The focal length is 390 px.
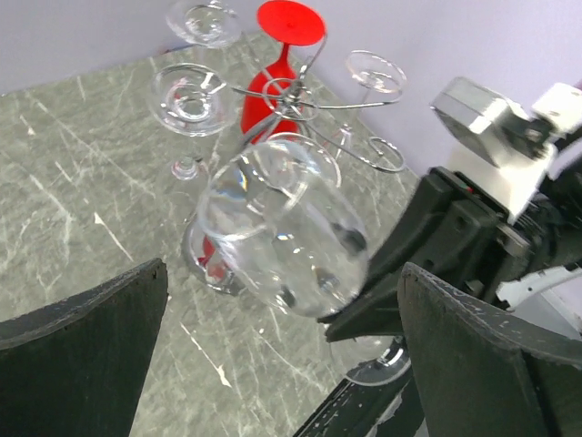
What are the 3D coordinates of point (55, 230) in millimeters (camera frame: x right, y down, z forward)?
(-338, 18, 565)

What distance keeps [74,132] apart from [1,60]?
143mm

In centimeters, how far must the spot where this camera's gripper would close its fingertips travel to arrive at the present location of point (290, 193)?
4.8

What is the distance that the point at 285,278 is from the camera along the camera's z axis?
0.195 m

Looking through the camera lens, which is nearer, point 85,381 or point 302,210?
point 85,381

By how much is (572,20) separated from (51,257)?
85.2 cm

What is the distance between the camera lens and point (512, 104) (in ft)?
0.655

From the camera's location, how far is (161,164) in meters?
0.682

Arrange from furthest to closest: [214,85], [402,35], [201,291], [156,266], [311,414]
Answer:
[402,35] → [201,291] → [311,414] → [214,85] → [156,266]

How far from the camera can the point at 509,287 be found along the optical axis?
1.785 ft

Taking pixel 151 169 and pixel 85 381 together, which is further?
pixel 151 169

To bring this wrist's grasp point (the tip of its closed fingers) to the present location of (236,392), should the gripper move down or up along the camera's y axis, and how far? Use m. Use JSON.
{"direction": "down", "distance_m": 0.217}

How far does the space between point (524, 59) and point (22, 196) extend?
2.753ft

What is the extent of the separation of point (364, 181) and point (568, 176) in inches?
22.76

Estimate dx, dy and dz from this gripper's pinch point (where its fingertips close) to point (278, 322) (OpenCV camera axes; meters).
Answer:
(-0.015, 0.141, 0.452)

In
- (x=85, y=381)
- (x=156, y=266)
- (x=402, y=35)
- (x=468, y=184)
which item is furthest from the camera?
(x=402, y=35)

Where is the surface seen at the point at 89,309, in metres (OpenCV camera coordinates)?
(-0.048, 0.022, 0.094)

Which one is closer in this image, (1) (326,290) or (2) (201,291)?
(1) (326,290)

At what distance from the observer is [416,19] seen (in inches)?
30.21

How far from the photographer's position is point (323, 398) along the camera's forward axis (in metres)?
0.562

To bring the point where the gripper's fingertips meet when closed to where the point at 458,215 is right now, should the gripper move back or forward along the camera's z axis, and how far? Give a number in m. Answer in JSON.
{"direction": "forward", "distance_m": 0.074}

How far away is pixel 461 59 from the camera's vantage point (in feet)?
2.437

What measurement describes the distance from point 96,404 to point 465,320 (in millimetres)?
91

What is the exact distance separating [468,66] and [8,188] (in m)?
0.806

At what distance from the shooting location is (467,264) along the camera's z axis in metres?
0.232

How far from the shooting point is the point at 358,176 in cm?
82.6

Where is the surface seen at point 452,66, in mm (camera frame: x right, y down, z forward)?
(316, -298, 759)
